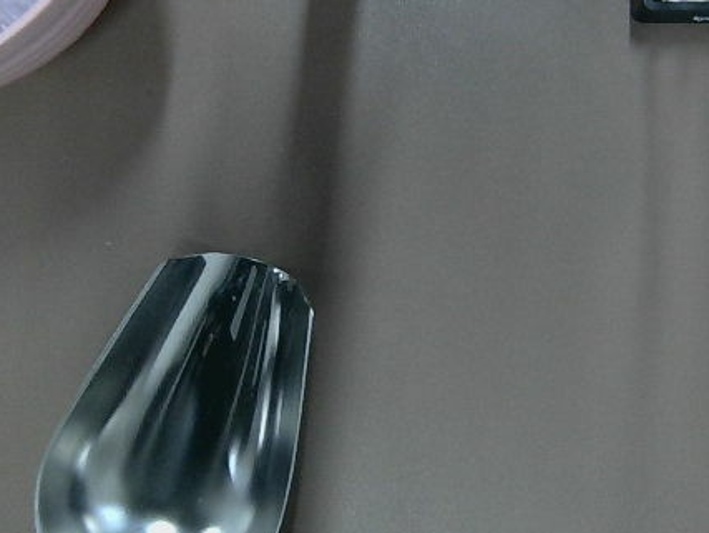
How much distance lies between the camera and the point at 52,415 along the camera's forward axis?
357mm

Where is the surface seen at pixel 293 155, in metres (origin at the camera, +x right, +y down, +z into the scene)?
(-0.028, -0.052, 0.356)

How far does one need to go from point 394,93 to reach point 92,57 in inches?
5.63

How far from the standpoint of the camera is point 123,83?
362mm

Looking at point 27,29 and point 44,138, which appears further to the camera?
point 44,138

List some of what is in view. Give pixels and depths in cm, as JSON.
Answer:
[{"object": "steel scoop", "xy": [178, 442], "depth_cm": 32.6}]

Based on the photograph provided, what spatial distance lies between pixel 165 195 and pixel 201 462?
0.121m

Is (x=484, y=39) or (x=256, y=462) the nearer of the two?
(x=256, y=462)

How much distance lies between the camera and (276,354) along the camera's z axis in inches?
13.20

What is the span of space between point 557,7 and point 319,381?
0.207 meters

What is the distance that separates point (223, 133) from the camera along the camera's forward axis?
0.359 m

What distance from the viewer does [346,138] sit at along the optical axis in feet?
1.166

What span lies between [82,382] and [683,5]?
1.066 ft

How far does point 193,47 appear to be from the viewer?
1.184 ft

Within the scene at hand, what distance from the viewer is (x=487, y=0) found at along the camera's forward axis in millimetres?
355

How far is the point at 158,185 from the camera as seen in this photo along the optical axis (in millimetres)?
359

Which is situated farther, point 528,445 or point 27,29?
point 528,445

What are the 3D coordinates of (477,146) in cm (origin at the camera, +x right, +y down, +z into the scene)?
(5.7, -5.6, 35.2)
